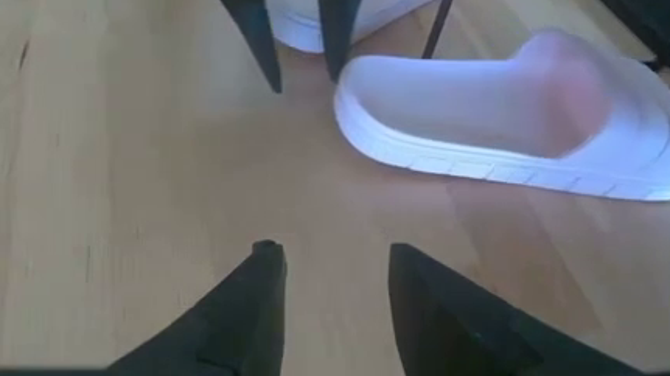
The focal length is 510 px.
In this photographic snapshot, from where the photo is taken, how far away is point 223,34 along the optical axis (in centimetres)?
35.4

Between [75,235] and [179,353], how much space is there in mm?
211

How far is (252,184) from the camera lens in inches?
11.00

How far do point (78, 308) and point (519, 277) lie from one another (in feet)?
0.72

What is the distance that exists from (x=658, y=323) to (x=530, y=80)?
0.16 metres

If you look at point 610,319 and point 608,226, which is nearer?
point 610,319

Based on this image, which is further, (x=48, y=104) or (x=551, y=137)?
(x=551, y=137)

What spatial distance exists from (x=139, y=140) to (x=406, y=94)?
0.16 m

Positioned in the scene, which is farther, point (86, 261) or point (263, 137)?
point (263, 137)

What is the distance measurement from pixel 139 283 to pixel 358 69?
0.18m

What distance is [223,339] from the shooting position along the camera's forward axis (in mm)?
65

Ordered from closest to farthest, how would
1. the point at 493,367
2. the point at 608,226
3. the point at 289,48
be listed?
the point at 493,367, the point at 608,226, the point at 289,48

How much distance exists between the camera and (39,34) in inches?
12.72

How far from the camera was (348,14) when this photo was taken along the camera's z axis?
308 millimetres

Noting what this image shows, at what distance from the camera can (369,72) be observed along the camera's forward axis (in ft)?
1.03

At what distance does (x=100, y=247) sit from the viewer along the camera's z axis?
0.24 m

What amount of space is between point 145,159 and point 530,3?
356 millimetres

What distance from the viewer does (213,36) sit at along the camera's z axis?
35.2 centimetres

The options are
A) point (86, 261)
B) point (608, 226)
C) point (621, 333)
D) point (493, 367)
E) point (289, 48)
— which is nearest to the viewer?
point (493, 367)

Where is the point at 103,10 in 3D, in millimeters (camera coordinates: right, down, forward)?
(-166, -127, 349)

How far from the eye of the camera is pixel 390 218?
283 millimetres

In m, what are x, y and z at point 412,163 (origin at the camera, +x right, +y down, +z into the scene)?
(0.042, -0.013, 0.287)

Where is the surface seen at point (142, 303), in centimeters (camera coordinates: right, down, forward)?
(-8.9, 5.3, 22.6)
